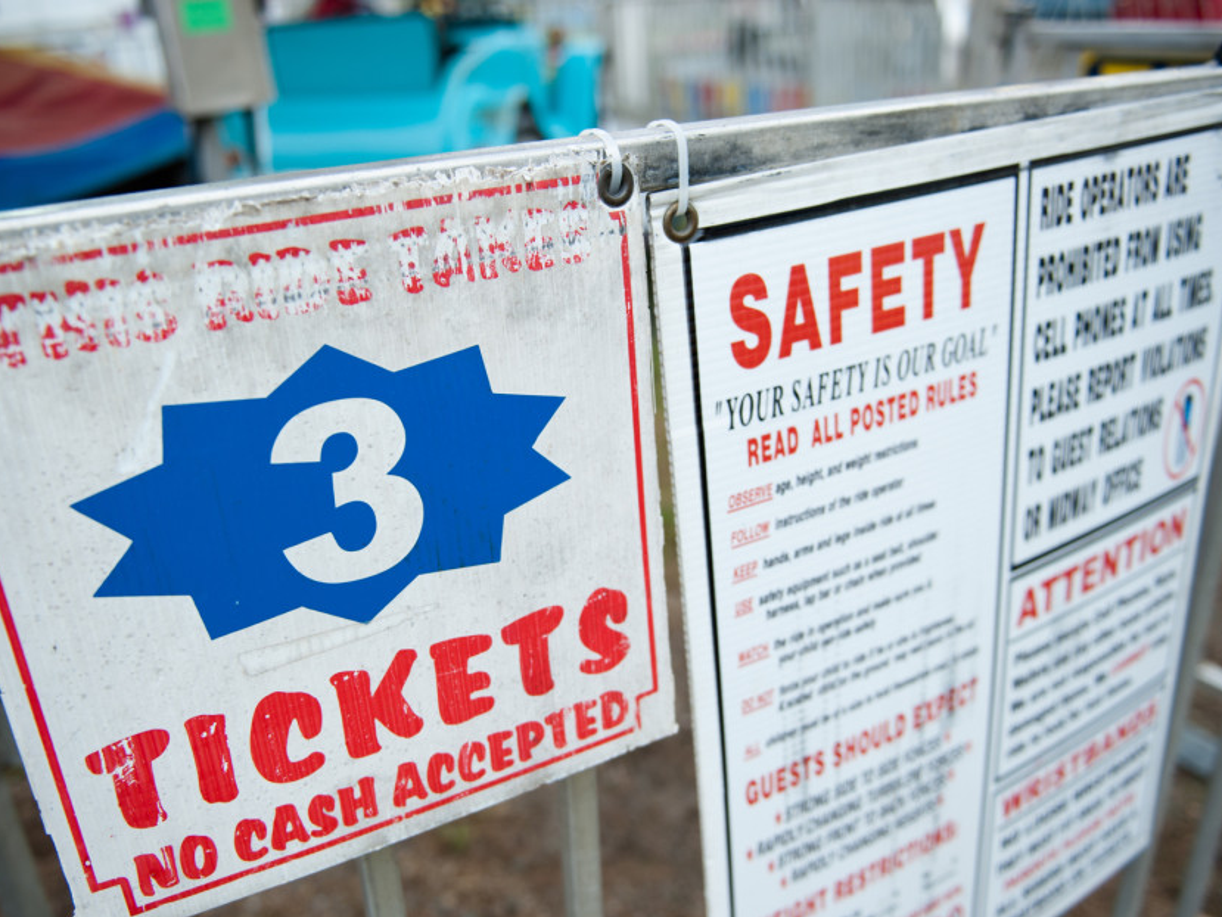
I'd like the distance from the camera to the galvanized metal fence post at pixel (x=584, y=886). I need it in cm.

Maybe 70.8 centimeters.

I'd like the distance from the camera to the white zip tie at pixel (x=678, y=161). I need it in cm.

Maybe 58.7 centimeters.

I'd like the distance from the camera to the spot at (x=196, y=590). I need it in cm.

Maybe 53.2 centimeters.

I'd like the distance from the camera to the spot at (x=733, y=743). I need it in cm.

Maybe 69.7 centimeters.

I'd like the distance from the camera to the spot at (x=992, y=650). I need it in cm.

Maybe 81.7 centimeters.

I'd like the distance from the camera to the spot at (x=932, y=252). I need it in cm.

Maybe 68.7 centimeters.

